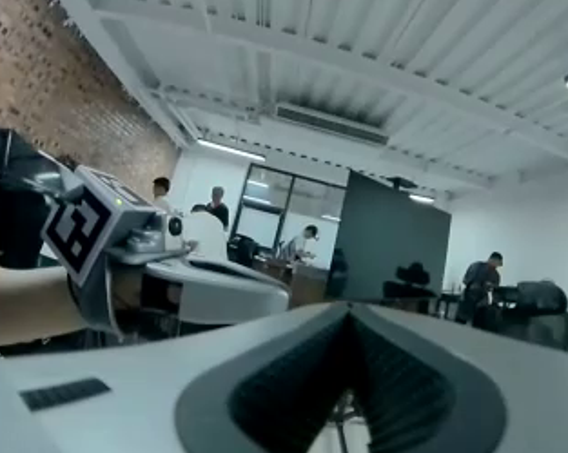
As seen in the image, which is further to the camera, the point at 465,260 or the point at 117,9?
the point at 465,260

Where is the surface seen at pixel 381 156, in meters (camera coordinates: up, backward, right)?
(1.031, -3.849, 1.466)

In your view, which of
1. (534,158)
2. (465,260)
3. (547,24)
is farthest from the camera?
(465,260)

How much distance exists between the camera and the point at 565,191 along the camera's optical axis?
8.049ft

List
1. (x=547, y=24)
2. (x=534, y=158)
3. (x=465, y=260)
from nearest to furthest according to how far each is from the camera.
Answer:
(x=547, y=24)
(x=534, y=158)
(x=465, y=260)

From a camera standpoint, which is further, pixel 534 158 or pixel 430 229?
pixel 534 158

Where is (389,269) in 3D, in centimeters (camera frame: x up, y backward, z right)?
(-29.4, -170.0, 66.0)

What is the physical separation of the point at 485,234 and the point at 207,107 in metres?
4.952

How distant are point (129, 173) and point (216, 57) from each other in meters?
2.247

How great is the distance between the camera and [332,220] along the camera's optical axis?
435.1cm

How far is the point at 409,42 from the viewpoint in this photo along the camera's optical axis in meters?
1.710

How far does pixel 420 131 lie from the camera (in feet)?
10.129

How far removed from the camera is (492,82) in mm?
1791

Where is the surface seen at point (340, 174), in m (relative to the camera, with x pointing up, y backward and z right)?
(0.808, -4.233, 0.879)

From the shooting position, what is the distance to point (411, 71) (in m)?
2.053

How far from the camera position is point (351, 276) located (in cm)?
153.0

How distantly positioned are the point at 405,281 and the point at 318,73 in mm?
2175

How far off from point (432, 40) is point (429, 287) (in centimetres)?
199.9

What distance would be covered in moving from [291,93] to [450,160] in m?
2.715

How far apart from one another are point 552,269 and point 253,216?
441.8 cm

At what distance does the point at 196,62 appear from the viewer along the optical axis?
2911mm

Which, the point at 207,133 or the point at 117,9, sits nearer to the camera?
the point at 117,9

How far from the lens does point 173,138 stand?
4.411 m
